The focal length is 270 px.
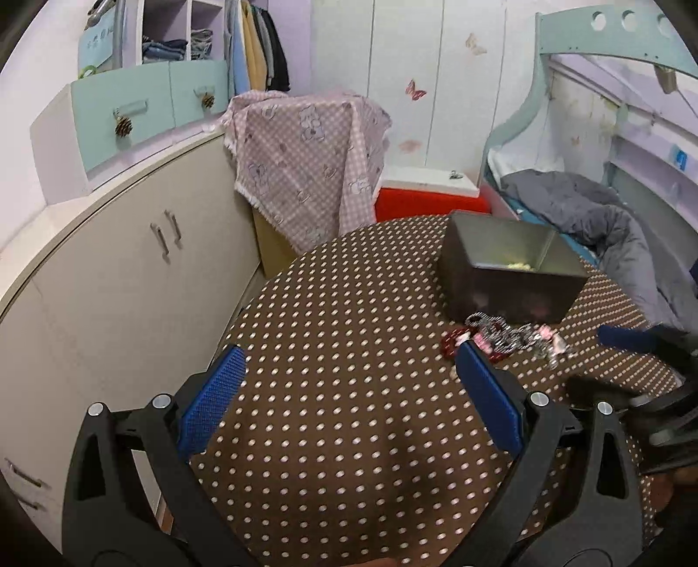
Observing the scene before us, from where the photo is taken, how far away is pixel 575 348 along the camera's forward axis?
0.20 m

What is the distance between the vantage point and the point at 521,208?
112.1cm

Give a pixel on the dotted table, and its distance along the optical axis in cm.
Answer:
[349,349], 21.0 cm

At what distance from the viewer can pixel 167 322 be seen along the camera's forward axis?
612 millimetres

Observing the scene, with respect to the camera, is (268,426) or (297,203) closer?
(268,426)

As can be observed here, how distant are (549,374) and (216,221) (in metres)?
0.96

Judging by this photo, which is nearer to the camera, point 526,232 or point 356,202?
point 526,232

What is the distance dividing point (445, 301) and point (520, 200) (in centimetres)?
123.5

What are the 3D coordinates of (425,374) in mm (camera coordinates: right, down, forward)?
(58, 81, 192)

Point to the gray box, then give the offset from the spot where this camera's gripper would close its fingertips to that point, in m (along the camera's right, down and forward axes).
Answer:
[511, 271], offset (0.129, -0.034, 0.058)

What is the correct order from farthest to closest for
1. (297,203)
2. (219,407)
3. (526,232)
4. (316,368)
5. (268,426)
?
(297,203)
(526,232)
(316,368)
(268,426)
(219,407)

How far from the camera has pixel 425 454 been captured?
0.14 metres

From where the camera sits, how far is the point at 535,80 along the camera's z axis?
1.05 metres

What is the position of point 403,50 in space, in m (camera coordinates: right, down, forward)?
(0.299, -1.242, 1.128)

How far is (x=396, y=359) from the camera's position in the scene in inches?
8.01

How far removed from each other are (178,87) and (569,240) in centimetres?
161.7

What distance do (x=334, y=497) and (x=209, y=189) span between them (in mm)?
885

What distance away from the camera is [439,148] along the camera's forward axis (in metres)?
1.49

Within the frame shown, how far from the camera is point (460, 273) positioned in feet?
0.71
